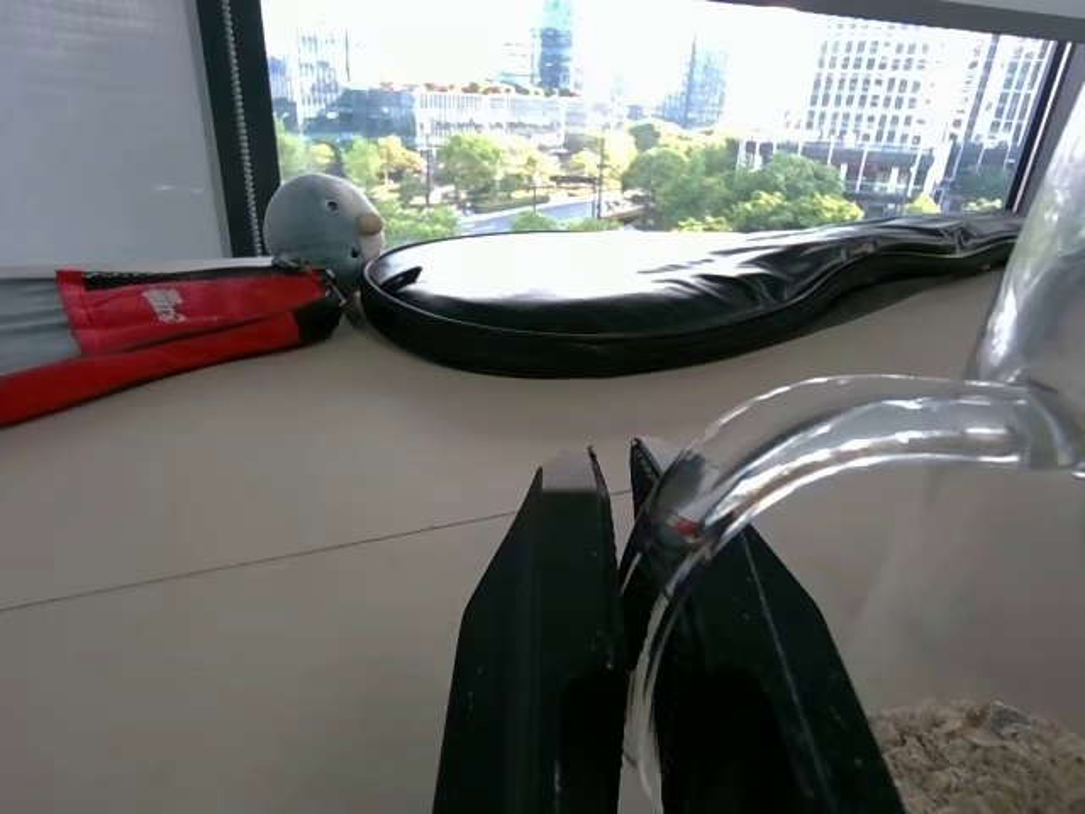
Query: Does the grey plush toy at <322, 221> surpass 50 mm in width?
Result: Yes
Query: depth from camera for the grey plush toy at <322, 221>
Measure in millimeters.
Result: Approx. 368 mm
